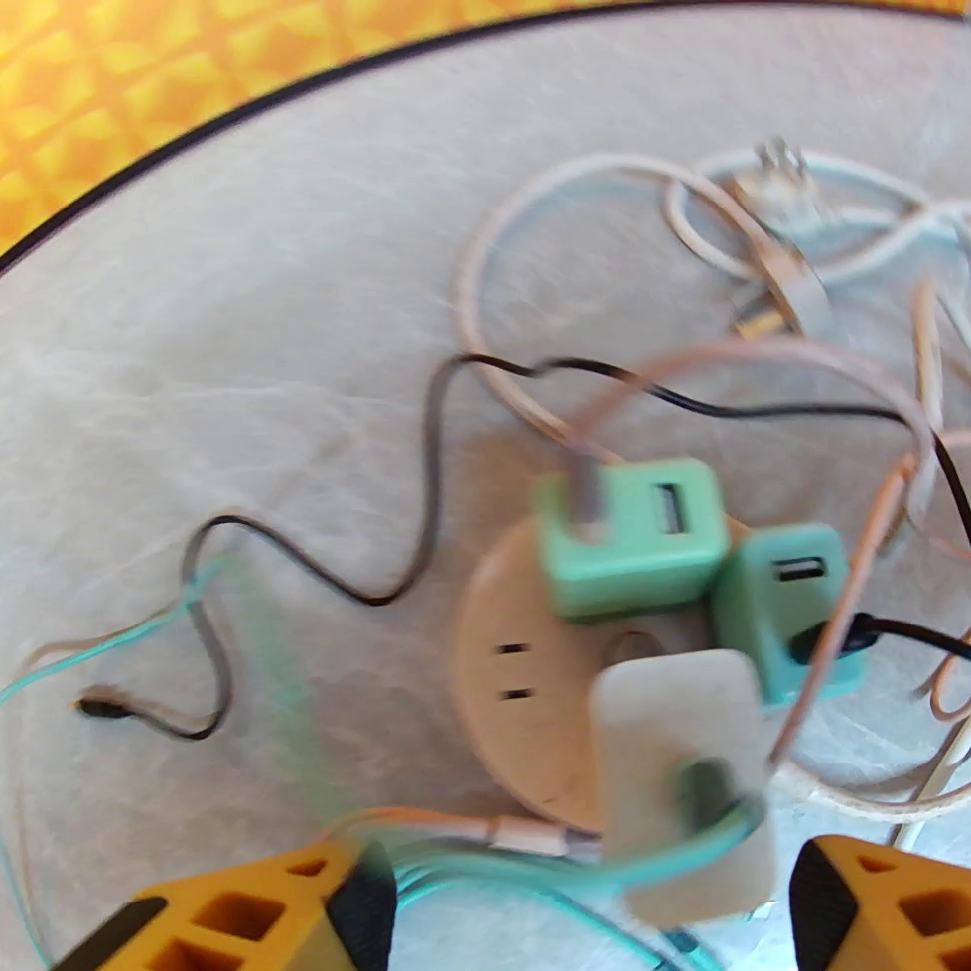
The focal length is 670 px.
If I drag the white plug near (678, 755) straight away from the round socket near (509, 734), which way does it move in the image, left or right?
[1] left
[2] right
[2]
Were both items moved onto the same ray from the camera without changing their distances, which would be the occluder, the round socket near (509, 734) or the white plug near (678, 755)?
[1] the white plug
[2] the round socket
[1]
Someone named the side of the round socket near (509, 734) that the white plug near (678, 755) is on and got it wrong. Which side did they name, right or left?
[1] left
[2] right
[1]
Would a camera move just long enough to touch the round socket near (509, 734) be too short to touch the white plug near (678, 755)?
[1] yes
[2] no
[2]
